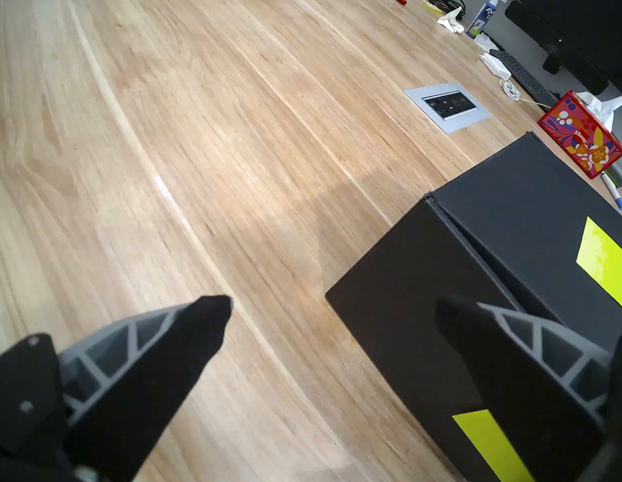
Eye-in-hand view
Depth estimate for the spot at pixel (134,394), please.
67 mm

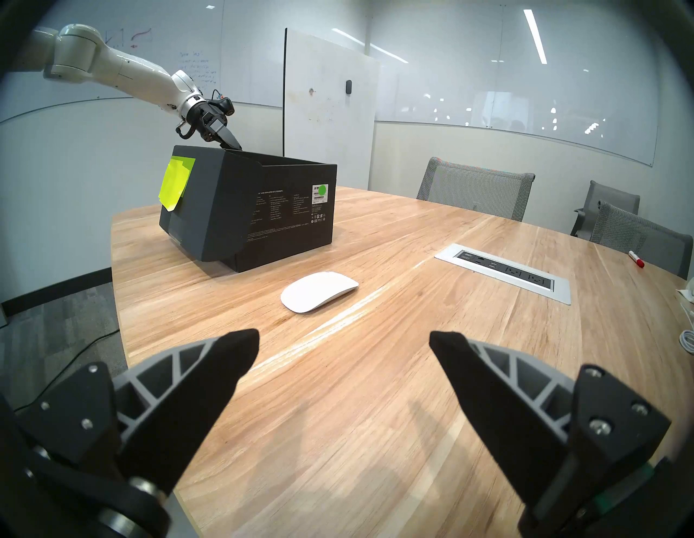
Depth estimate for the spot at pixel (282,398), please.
207 mm

